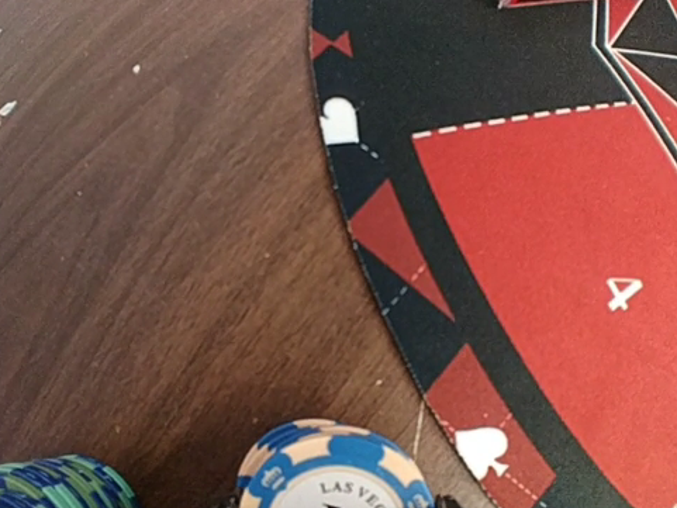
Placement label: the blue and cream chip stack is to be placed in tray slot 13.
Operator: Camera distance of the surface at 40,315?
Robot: around 12.1cm
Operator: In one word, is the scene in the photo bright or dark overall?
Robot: Bright
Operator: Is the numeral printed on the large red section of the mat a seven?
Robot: No, the numeral printed on the red section is not a seven.
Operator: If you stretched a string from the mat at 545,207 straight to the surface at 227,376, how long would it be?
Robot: around 9.6cm
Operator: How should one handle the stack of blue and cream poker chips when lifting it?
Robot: One should grip the stack evenly around its sides and keep it upright so that the chips do not slide apart.
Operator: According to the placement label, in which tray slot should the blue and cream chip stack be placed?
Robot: The blue and cream chip stack should be placed in tray slot 13.
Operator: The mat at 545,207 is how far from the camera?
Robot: around 12.2cm
